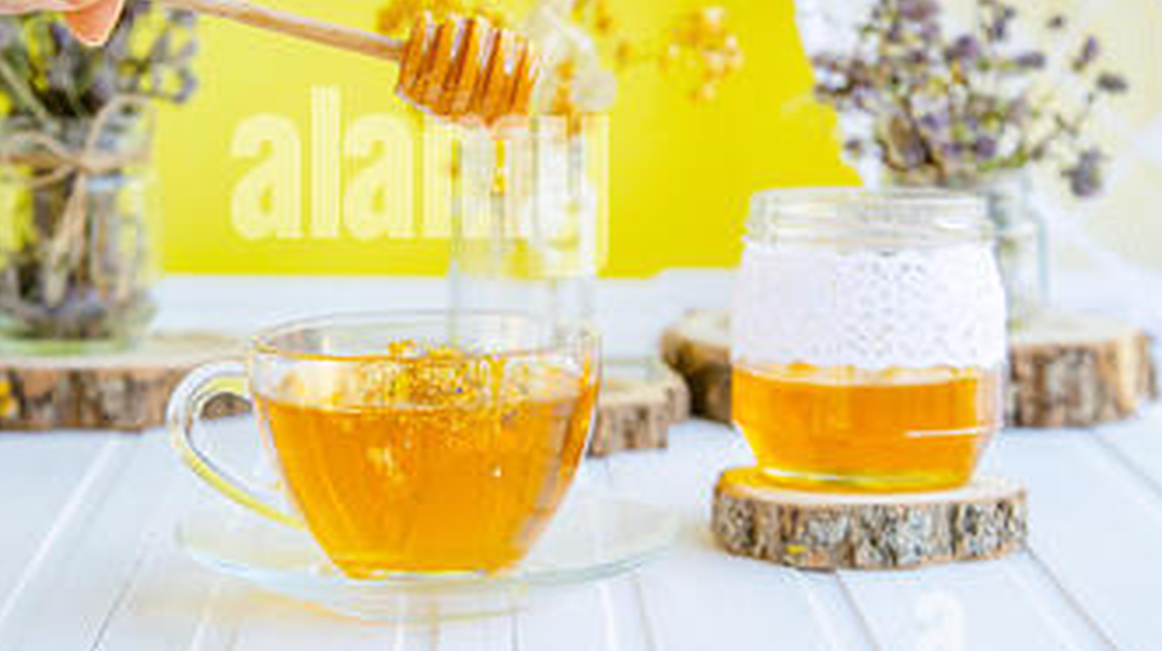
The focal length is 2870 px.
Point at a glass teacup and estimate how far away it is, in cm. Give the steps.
Location: (411, 432)
Edge pixels: (173, 435), (586, 432)
Span in pixels = √((586 - 173)² + (435 - 432)²) = 413 px
Physical span ≈ 11.1 cm
Distance = focal length × physical span / span in pixels = 2870 × 11.1 / 413 = 77.1 cm
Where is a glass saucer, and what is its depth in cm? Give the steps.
Location: (439, 596)
Edge pixels: (197, 561), (673, 540)
Span in pixels = √((673 - 197)² + (561 - 540)²) = 476 px
Physical span ≈ 13.3 cm
Distance = focal length × physical span / span in pixels = 2870 × 13.3 / 476 = 80.2 cm
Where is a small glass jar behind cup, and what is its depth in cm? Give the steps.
Location: (869, 337)
Edge pixels: (866, 190), (869, 491)
Span in pixels = √((869 - 866)² + (491 - 190)²) = 301 px
Physical span ≈ 8.8 cm
Distance = focal length × physical span / span in pixels = 2870 × 8.8 / 301 = 83.9 cm
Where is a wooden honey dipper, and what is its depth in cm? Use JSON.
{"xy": [425, 57], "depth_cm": 80.5}
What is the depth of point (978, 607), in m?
0.808
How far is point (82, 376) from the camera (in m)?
1.081
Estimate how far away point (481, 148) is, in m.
1.020
